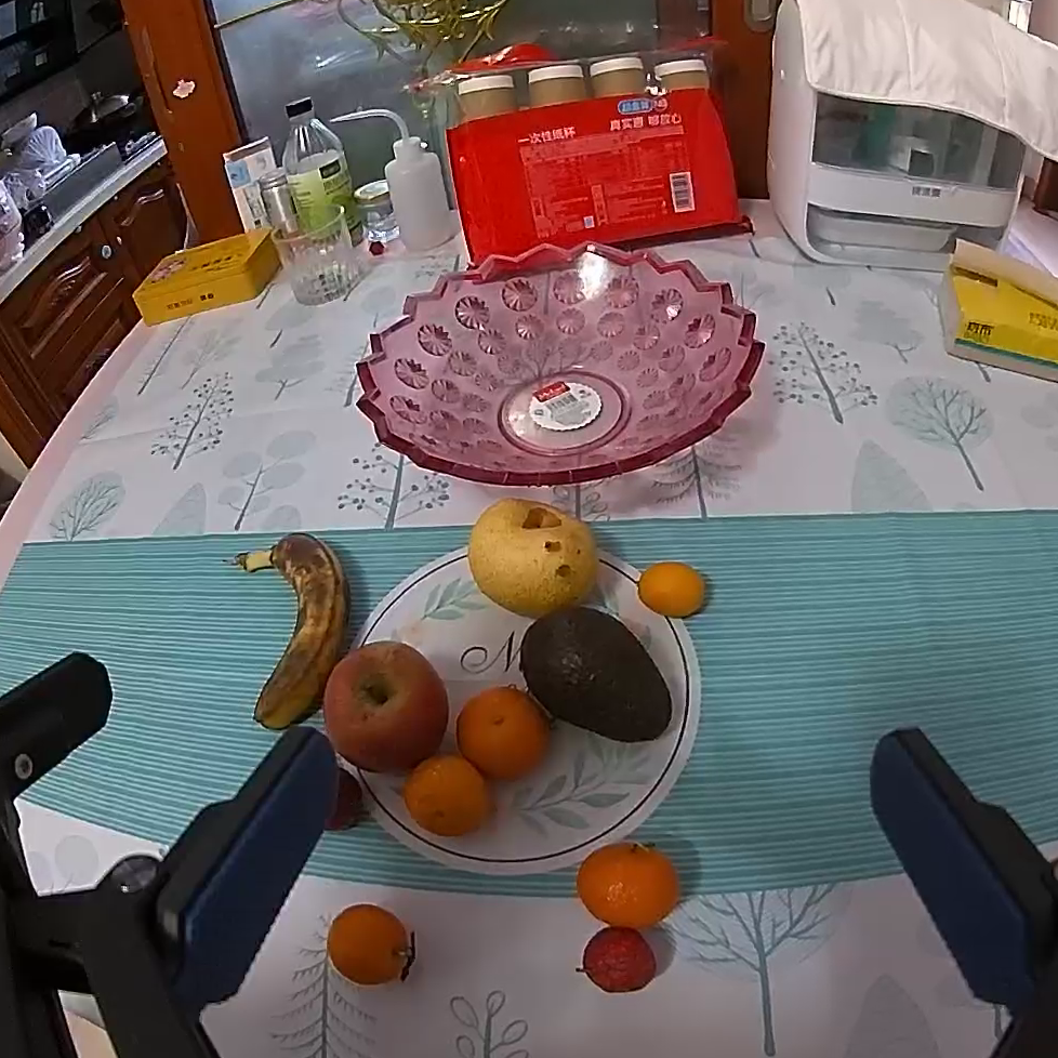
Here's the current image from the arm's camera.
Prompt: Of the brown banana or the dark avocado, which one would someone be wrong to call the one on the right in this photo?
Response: the brown banana

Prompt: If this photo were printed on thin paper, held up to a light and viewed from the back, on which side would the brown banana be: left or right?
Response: right

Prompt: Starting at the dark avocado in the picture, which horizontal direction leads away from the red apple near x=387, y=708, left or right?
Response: right

